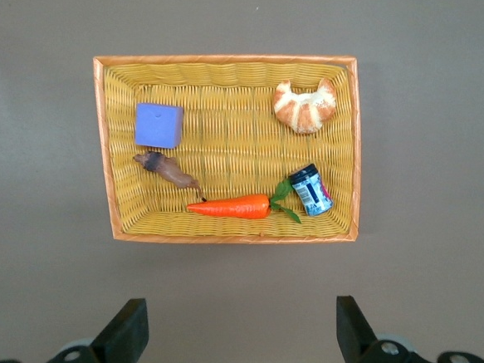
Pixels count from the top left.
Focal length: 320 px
<question>Give the end-effector-frame move to the small dark can, all three parts.</question>
<answer>right by 8.1 cm, then up by 2.7 cm, then forward by 35.4 cm</answer>
<question>Give the end-effector-frame move to the croissant at x=304, y=112, all three parts.</question>
<answer>right by 7.6 cm, then up by 13.2 cm, then forward by 34.7 cm</answer>
<question>Give the end-effector-frame move to the purple block, all three parts.</question>
<answer>left by 14.4 cm, then up by 11.7 cm, then forward by 33.8 cm</answer>
<question>Give the end-effector-frame move to the orange woven tray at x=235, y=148, all three parts.</question>
<answer>left by 3.5 cm, then up by 7.7 cm, then forward by 40.2 cm</answer>
